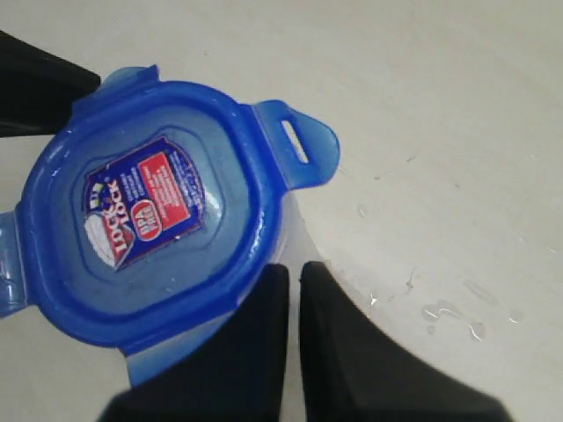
Grasp planning: width of the small colourful sticker at [145, 197]? Measure in centimeters. Digits only. -> 3.9
Could you estimate how far the small colourful sticker at [145, 197] is from the camera? Measure in centimeters. Digits only. -> 13.2
